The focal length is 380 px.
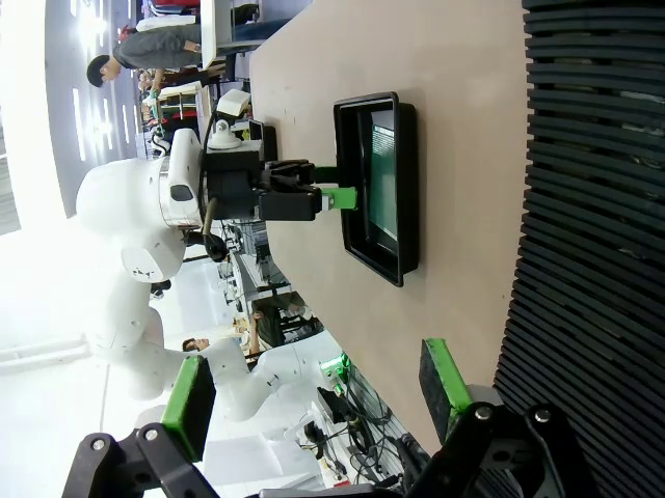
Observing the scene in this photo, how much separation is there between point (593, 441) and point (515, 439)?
17.0cm

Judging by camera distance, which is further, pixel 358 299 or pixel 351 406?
pixel 351 406

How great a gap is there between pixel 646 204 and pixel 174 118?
13.312 ft

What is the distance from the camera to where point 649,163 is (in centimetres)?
13.4

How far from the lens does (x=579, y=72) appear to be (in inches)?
6.01

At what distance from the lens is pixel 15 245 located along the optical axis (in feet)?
10.222

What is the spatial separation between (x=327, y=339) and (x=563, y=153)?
97.6 cm

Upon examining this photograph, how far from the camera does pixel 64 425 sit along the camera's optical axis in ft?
9.614

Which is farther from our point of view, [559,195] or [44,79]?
[44,79]

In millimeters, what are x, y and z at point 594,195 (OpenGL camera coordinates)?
(142, 33, -168)

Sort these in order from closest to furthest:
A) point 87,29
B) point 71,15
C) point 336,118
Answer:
point 336,118 < point 71,15 < point 87,29

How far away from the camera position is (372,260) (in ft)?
1.435

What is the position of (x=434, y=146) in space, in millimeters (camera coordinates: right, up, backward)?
(91, 99, -322)

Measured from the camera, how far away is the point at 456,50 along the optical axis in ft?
0.854

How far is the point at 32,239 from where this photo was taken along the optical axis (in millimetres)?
3230

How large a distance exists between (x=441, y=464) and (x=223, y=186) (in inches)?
14.76

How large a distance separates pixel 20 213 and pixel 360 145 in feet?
14.237

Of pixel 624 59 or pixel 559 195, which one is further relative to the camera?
pixel 559 195

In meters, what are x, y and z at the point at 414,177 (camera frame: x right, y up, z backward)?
(0.077, 0.075, -0.351)

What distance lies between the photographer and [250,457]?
3.777 ft

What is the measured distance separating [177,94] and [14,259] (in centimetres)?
264.4

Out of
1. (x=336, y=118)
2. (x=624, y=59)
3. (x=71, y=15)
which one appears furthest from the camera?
(x=71, y=15)

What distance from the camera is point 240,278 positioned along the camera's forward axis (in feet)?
8.573
